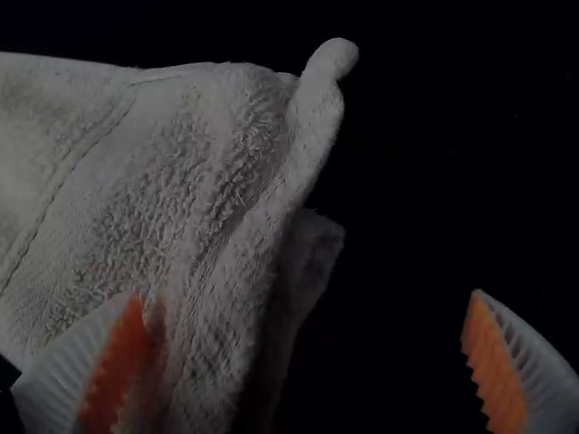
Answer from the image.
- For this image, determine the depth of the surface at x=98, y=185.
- 14.7 cm
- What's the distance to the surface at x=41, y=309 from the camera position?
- 13.7 cm
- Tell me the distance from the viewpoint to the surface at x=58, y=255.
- 14.1 cm
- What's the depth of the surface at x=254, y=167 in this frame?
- 14.0 cm
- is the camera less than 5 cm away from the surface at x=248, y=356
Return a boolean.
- False
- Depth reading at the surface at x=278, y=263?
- 13.1 cm
